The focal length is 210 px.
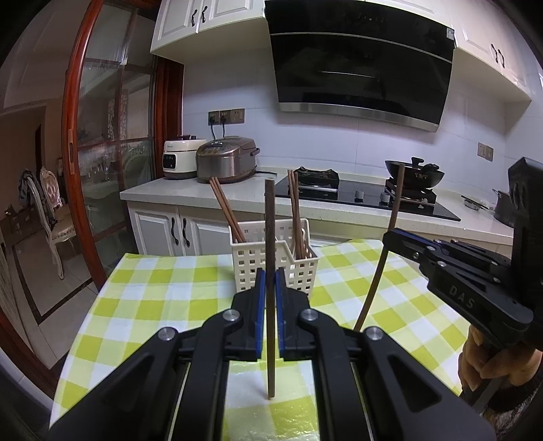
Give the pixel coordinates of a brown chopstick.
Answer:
(269, 221)

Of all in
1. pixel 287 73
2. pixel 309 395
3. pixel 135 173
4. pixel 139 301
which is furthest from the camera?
pixel 135 173

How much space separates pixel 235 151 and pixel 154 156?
2.499 ft

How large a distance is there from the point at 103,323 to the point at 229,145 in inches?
33.57

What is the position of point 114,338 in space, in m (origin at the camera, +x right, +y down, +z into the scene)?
(-0.283, 0.207, 0.255)

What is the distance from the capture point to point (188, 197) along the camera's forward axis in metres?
0.77

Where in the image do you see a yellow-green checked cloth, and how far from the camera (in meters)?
[163, 299], 0.376 meters

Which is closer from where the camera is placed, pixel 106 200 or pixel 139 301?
pixel 139 301

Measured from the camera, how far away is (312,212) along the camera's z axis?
65.2 cm

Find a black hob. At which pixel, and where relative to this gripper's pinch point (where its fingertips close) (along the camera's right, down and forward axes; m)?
(359, 195), offset (0.319, -0.136, 0.570)

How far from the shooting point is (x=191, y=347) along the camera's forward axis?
0.215ft

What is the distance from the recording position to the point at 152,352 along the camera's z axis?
5.4 centimetres

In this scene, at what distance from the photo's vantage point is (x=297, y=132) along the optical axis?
1.13 meters

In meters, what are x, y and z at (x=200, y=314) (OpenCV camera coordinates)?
(-0.132, 0.171, 0.348)

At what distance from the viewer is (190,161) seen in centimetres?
104.5

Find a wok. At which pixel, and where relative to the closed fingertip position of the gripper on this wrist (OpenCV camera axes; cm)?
(413, 174), offset (58.2, -23.2, 56.0)

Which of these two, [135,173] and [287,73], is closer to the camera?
[287,73]

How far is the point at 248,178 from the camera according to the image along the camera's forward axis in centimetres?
106.8

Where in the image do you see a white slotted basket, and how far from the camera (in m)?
(251, 265), 0.325 m

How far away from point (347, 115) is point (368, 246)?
2.623ft

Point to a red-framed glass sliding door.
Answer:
(112,142)

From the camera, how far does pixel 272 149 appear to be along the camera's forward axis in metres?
1.20

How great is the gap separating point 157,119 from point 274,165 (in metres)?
0.88
